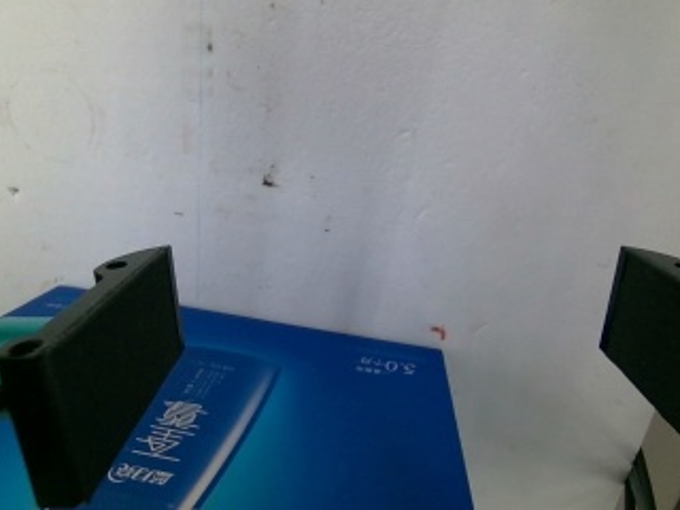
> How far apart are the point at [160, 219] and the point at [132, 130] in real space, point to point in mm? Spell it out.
fifty-two millimetres
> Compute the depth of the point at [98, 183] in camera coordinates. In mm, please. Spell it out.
two hundred seventy-one millimetres
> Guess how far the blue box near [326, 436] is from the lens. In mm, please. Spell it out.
one hundred ninety-nine millimetres
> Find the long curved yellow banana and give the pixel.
long curved yellow banana not found
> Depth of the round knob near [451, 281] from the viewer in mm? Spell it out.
not in view
